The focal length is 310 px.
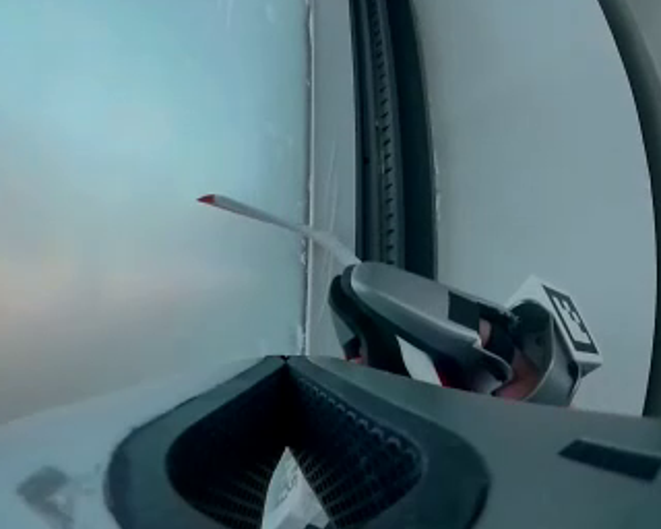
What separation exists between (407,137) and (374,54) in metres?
0.10

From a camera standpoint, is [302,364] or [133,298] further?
[133,298]

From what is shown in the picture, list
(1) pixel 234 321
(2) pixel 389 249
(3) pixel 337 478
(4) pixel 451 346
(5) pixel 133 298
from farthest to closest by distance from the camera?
(2) pixel 389 249, (1) pixel 234 321, (4) pixel 451 346, (5) pixel 133 298, (3) pixel 337 478

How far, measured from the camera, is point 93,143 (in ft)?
0.38

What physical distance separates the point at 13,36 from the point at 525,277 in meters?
0.44

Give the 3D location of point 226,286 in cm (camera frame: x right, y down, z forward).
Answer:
(-7.2, 1.6, 21.1)

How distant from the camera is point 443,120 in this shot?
0.35 metres

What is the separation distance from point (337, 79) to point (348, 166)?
0.10m

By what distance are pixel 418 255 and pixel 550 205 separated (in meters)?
0.16

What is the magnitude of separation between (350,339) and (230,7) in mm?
258

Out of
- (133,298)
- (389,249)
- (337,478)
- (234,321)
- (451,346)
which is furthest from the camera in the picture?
(389,249)

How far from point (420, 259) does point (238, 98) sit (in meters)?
0.24

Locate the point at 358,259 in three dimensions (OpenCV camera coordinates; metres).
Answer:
(0.026, -0.005, 0.300)

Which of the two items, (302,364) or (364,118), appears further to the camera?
(364,118)

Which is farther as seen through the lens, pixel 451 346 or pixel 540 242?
pixel 540 242

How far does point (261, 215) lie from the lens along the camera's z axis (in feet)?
0.78

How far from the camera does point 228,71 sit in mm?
191

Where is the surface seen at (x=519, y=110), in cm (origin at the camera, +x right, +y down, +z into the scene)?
(22.6, -16.8, 31.6)

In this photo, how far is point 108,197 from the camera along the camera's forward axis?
12.7 centimetres

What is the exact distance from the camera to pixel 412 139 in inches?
12.71

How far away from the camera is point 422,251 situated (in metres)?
0.33

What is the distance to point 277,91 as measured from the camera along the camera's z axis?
25.2 centimetres

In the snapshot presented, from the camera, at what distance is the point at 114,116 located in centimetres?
12.1
